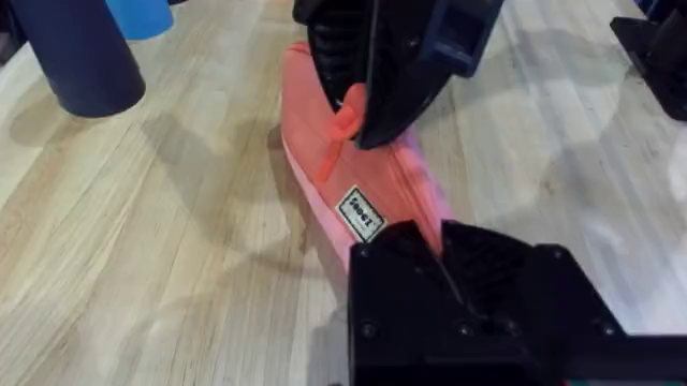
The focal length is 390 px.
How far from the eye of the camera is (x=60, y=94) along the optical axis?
0.340 meters

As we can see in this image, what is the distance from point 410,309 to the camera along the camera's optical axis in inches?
5.12

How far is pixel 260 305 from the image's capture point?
266mm

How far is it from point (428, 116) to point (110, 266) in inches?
12.15

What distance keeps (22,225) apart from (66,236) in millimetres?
34

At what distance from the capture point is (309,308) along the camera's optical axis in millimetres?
268

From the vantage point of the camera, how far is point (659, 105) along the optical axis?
447mm

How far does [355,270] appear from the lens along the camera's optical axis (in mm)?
149

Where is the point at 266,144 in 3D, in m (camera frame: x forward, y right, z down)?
(0.353, -0.067, -0.048)

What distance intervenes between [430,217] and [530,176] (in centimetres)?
22.9

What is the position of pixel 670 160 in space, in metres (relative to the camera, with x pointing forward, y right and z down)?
(0.392, 0.331, -0.037)

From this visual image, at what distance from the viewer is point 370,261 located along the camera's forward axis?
0.504ft

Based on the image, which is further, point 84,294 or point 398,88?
point 84,294

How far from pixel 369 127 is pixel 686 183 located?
1.219 ft

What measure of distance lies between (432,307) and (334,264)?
6.40 inches

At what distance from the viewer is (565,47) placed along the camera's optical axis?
501mm

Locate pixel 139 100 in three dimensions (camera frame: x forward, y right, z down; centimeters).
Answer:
(37.2, -19.1, -9.2)

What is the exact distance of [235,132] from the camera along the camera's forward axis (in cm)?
35.9

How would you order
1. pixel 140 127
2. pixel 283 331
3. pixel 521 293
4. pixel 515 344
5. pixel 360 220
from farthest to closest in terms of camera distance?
pixel 140 127 > pixel 283 331 > pixel 360 220 > pixel 521 293 > pixel 515 344

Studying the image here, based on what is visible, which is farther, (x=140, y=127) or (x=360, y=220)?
(x=140, y=127)

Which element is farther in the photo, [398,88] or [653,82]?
[653,82]

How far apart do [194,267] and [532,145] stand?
0.329 metres

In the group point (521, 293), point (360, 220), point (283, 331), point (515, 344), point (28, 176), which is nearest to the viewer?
point (515, 344)
